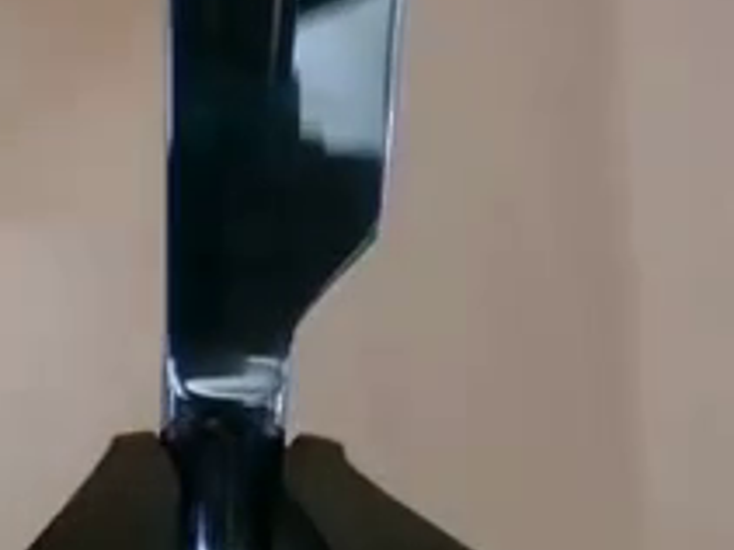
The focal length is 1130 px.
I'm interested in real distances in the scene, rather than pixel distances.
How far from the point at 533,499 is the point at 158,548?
15.5 centimetres

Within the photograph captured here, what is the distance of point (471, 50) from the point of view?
0.24m

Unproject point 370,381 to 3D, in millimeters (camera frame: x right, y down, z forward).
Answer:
(0, 21, 223)

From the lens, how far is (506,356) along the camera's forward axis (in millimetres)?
230

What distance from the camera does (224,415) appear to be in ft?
0.31

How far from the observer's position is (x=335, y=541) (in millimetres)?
83

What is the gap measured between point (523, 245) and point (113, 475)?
0.15 meters

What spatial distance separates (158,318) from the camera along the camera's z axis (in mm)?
217

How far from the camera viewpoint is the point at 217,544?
3.69 inches

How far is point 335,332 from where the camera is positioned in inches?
8.81

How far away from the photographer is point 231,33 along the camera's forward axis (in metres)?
0.09

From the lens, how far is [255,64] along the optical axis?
0.286 feet

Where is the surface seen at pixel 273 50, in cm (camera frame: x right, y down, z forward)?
(-0.7, -1.7, 8.7)

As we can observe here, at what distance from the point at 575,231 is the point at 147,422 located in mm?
92

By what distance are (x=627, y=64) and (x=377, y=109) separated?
166 millimetres

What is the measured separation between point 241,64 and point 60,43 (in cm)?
15.0

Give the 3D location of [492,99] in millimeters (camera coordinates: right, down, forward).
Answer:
(23, -35, 239)

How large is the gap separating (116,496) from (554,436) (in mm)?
151
